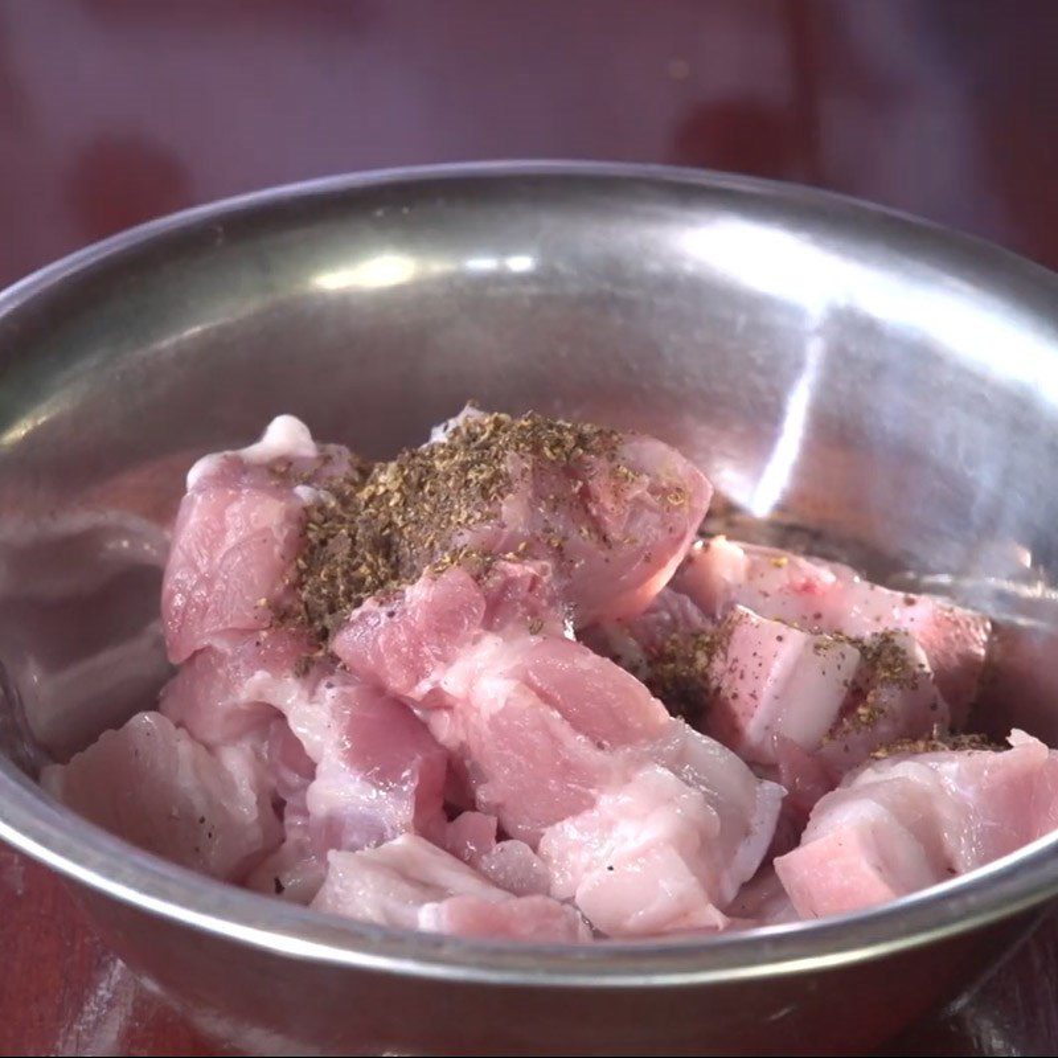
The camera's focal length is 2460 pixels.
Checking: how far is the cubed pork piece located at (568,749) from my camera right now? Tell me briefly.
Its depth is about 16.5 in.
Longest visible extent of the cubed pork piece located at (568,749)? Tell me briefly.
around 3.1 in
